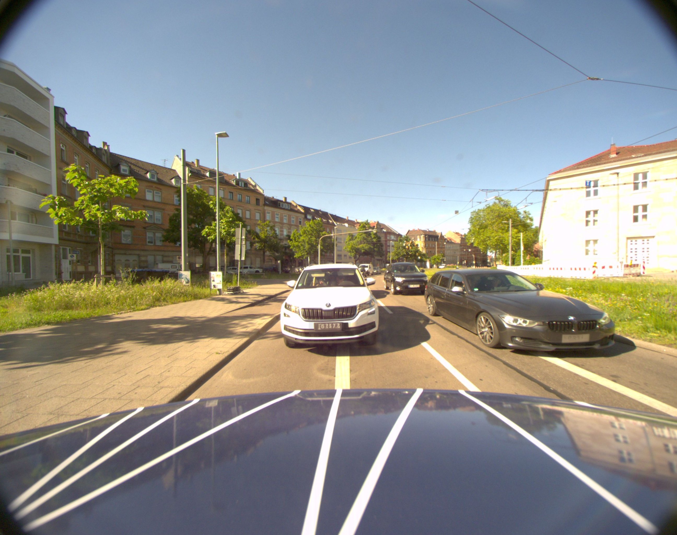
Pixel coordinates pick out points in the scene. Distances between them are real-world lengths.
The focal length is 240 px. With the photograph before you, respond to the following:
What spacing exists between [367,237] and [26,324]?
54683 mm

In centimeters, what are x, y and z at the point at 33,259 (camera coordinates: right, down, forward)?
(-2937, -99, 2278)

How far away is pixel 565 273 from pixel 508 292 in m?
22.0

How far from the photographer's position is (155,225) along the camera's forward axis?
39456mm

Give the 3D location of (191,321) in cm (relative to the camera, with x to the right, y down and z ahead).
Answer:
(-447, 155, 719)

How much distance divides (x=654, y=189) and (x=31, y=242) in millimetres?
61257

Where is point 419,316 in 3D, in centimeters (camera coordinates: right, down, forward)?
(262, 150, 776)

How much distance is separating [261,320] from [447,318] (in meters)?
5.32

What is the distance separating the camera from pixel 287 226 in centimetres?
6155

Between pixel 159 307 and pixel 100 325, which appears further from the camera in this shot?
pixel 159 307

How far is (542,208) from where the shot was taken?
47782 millimetres

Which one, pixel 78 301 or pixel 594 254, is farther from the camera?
pixel 594 254

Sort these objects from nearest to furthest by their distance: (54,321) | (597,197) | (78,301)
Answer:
(54,321), (78,301), (597,197)

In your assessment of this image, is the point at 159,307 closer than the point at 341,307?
No

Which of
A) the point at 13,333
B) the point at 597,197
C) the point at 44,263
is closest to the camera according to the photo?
the point at 13,333

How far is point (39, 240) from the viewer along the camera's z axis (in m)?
21.7

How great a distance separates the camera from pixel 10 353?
4359 millimetres

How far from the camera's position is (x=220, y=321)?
290 inches

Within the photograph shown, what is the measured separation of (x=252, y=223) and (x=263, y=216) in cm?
366

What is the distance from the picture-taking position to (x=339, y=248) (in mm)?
79555

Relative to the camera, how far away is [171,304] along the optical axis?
31.3ft

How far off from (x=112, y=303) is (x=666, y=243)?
1796 inches

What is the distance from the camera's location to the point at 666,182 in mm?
24882
